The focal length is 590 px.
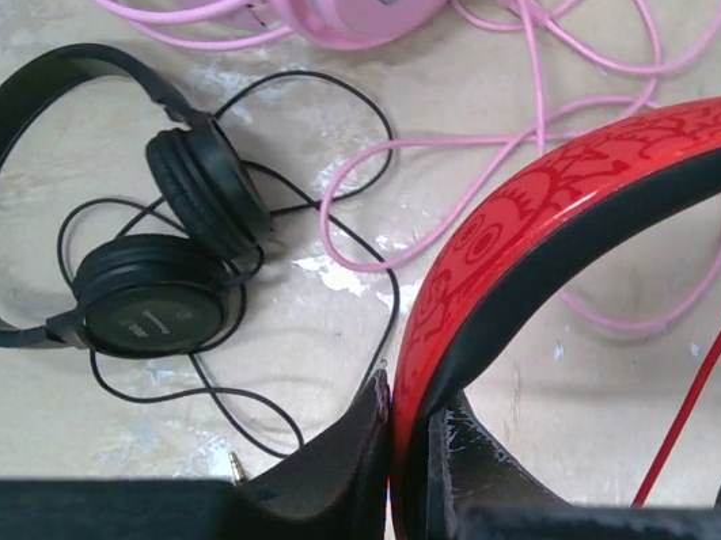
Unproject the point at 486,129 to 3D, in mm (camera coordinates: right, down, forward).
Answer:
(68, -75, 308)

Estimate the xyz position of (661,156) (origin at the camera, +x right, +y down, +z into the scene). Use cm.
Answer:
(5.1, -1.9, 9.3)

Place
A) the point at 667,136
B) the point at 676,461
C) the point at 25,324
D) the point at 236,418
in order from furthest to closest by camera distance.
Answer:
the point at 25,324
the point at 236,418
the point at 676,461
the point at 667,136

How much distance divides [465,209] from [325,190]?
7.6 centimetres

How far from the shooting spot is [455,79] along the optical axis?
1.022ft

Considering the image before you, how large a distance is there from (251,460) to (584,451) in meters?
0.181

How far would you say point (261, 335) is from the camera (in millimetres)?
330

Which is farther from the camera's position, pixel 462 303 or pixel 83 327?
pixel 83 327

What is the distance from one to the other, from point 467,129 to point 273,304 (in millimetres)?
142

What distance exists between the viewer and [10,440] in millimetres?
359

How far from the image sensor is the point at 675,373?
11.19 inches

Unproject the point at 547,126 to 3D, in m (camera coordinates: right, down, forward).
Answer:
(0.100, -0.077, 0.301)

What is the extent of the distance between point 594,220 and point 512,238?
0.048 feet

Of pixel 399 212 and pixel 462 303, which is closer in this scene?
pixel 462 303

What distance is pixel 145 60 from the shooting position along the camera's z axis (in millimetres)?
346

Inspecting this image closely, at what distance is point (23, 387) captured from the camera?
1.175 ft

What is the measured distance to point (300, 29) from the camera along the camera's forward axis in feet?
0.907

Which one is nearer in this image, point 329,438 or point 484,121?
point 329,438

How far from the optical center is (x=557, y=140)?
0.300 meters

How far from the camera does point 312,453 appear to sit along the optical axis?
3.63 inches

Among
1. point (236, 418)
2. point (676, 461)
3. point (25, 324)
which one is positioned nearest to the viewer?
point (676, 461)

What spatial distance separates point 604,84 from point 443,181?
0.328ft

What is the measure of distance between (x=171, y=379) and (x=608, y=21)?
307mm
